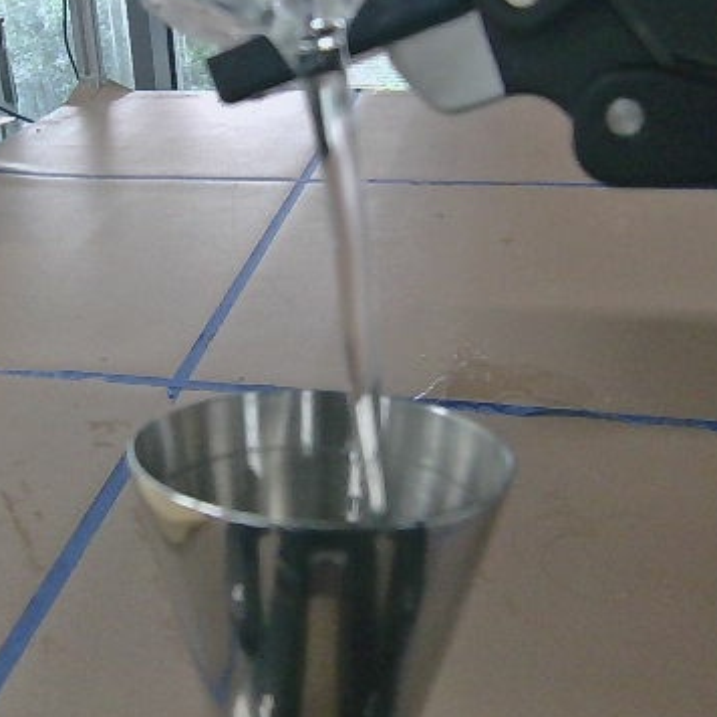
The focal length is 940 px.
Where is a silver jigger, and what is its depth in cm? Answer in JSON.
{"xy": [319, 611], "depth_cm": 14.1}
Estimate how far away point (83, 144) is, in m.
1.107
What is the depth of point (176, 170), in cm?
98.9
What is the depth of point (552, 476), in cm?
46.4
